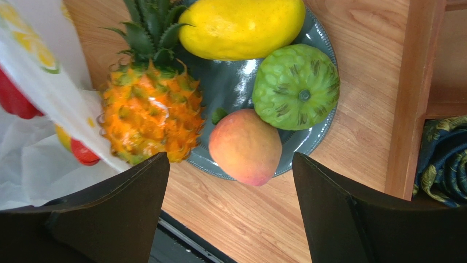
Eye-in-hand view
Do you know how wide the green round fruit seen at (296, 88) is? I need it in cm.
Somewhere near 7.0 cm.
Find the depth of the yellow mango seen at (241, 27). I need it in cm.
I'd say 19.4 cm.
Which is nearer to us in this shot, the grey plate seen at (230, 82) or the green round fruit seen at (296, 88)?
The green round fruit, it seems.
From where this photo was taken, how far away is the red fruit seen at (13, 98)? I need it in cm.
The red fruit seen at (13, 98) sits about 30.5 cm away.
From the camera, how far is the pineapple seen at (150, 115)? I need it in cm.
The depth is 20.4 cm.
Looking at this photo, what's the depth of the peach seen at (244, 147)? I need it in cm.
About 21.4 cm from the camera.
